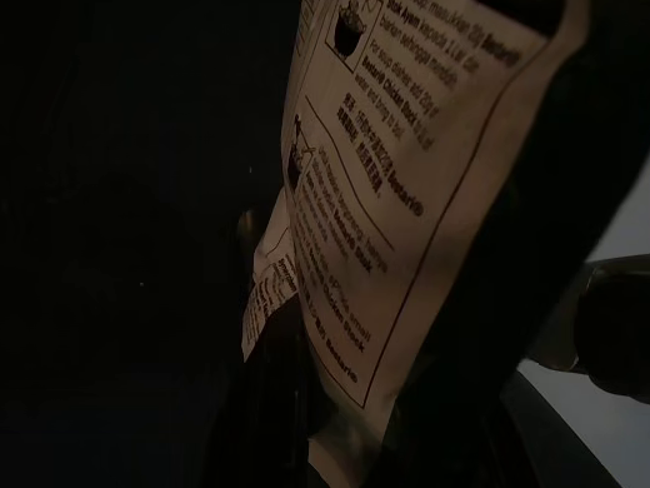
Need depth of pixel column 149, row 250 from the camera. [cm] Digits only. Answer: 55.4
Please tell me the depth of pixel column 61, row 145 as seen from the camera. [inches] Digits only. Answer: 20.5
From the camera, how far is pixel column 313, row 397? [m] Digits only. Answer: 0.077
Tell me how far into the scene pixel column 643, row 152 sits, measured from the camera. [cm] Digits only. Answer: 5.0
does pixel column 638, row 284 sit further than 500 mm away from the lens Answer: no
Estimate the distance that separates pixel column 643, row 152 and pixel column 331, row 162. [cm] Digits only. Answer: 3.8
